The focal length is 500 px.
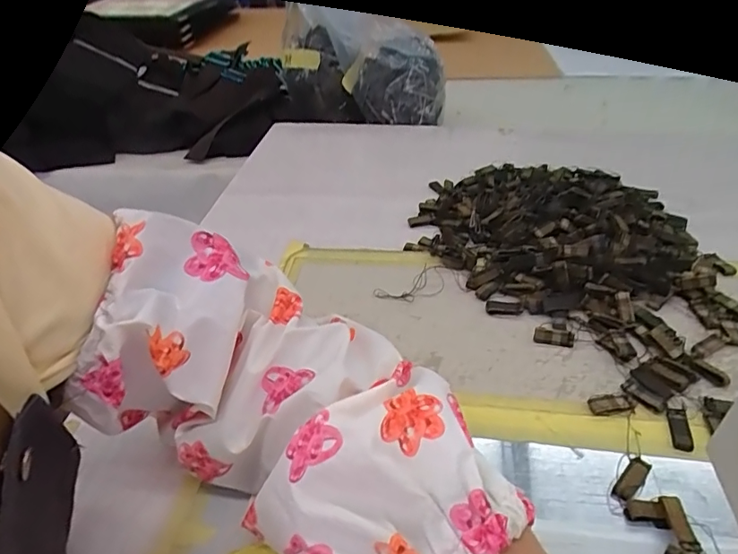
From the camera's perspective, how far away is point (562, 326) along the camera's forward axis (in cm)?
35.7

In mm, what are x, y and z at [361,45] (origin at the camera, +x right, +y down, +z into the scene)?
(-11, -321, 698)

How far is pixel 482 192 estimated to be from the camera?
0.523m

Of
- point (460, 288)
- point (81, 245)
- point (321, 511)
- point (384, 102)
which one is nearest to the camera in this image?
point (321, 511)

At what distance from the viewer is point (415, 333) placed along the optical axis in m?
0.369

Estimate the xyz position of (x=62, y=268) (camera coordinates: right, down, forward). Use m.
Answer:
(-0.125, -0.003, 0.205)

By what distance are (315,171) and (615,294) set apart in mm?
385

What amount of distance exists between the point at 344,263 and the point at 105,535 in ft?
0.843

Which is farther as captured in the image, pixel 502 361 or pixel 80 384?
pixel 502 361

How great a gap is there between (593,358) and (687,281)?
4.44 inches

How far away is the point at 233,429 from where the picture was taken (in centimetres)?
23.8

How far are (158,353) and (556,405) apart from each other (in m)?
0.229

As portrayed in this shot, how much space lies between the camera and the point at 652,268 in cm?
39.0

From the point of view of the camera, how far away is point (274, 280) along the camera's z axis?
0.295m

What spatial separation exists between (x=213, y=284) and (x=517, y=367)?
0.204 metres

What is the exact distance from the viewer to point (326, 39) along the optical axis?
67.7cm

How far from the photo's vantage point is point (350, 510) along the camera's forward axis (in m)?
0.196

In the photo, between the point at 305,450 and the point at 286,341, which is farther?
the point at 286,341

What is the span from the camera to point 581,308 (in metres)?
0.369

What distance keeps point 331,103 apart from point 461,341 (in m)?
0.502

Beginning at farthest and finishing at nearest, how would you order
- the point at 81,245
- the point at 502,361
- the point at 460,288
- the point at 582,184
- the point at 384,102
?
the point at 384,102, the point at 582,184, the point at 460,288, the point at 502,361, the point at 81,245

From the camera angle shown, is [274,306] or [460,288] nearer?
[274,306]

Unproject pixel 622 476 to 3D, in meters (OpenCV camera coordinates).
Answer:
(0.135, 0.106, 0.267)
